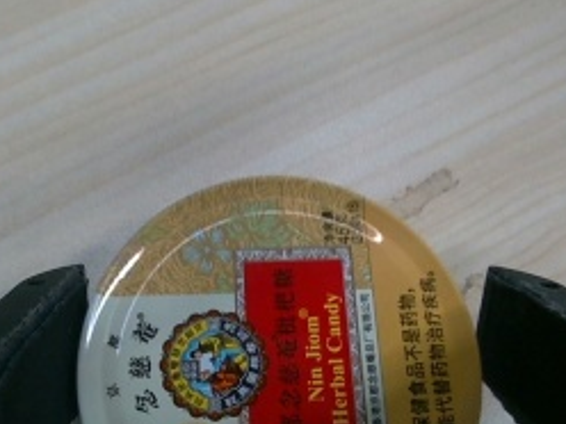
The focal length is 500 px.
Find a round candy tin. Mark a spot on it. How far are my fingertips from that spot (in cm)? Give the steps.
Where the fingertips would meet: at (281, 295), depth ≈ 11.4 cm
Round candy tin: at (281, 374), depth ≈ 8.4 cm
Ahead = object depth - fingertip depth = 8.4 - 11.4 = -3.0 cm
Right of the fingertips ≈ -0.2 cm
Down from the fingertips ≈ 1.2 cm
Total distance = √(ahead² + right² + down²) = √((-3.0)² + (-0.2)² + 1.2²) = 3.2 cm
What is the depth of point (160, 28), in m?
0.131
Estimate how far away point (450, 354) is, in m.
0.085
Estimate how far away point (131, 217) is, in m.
0.117
